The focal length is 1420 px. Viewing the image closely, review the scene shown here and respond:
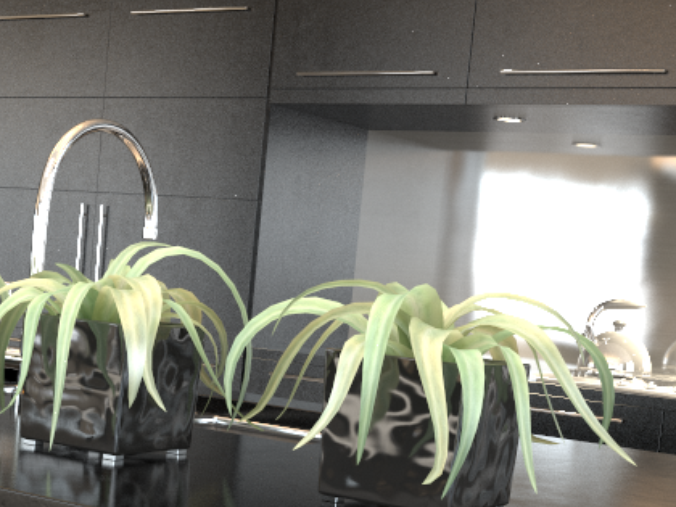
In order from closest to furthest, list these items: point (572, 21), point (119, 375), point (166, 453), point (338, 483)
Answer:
point (338, 483) < point (119, 375) < point (166, 453) < point (572, 21)

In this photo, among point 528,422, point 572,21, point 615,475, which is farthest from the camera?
point 572,21

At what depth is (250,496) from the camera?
1346mm

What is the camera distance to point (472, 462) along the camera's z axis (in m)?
1.33

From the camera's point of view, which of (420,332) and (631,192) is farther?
(631,192)

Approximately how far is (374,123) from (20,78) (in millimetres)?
1364

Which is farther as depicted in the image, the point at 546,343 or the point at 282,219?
the point at 282,219

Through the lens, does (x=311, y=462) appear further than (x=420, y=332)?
Yes

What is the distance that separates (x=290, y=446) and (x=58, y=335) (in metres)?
0.43

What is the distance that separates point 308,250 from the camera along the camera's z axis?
514 cm

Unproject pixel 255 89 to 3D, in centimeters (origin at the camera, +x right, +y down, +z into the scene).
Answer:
(-28, -55, 488)

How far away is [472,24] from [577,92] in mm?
408

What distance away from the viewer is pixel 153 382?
57.2 inches

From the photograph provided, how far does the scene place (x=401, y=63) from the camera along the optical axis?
461cm

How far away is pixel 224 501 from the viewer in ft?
4.27

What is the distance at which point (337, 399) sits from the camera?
4.28 feet

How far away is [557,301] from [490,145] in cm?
61

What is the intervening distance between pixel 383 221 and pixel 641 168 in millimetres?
970

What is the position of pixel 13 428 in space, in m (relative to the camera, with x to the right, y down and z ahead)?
(-0.39, 0.21, 1.69)

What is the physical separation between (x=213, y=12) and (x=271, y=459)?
11.6ft

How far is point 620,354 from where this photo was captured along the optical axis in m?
4.38

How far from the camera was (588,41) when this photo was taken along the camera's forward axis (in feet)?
14.2

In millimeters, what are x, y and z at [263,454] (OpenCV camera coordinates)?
(-88, 238, 1674)
